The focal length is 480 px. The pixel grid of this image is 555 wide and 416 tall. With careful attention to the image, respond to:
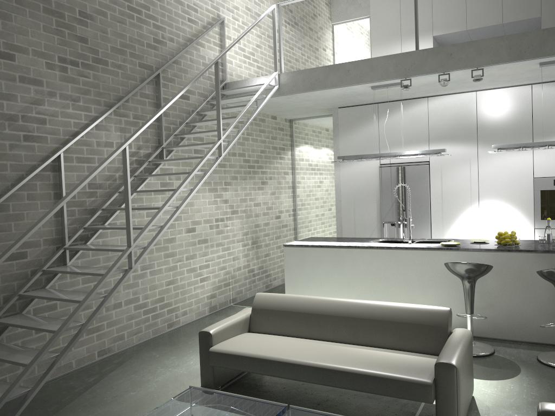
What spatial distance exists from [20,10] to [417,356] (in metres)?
4.49

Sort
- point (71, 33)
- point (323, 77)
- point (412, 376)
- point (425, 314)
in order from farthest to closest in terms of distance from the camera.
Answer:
1. point (323, 77)
2. point (71, 33)
3. point (425, 314)
4. point (412, 376)

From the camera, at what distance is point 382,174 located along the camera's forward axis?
7.52 metres

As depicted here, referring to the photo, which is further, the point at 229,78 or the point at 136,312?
the point at 229,78

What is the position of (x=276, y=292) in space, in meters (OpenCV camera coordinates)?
(-0.01, 1.40, 7.96)

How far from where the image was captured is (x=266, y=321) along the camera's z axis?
445cm

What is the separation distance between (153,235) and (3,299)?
189cm

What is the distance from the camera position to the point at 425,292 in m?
5.46

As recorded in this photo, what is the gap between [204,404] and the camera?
3278 mm

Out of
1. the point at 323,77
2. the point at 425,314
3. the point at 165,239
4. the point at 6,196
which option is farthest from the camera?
the point at 323,77

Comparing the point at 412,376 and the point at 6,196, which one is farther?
the point at 6,196

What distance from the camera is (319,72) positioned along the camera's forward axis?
636 cm

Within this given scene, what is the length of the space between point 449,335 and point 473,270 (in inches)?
43.9

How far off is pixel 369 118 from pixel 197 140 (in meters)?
2.81

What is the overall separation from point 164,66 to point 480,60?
3.70m

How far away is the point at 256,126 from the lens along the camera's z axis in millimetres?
7888

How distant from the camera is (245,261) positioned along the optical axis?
7527 mm

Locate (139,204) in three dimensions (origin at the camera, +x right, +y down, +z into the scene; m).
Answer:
(-1.59, -0.04, 5.55)

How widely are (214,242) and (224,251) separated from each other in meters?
0.28

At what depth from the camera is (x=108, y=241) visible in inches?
202

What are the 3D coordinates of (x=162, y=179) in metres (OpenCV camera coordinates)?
(-1.41, -0.35, 5.90)

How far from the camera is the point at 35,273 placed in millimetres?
4354

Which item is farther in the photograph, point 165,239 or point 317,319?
point 165,239
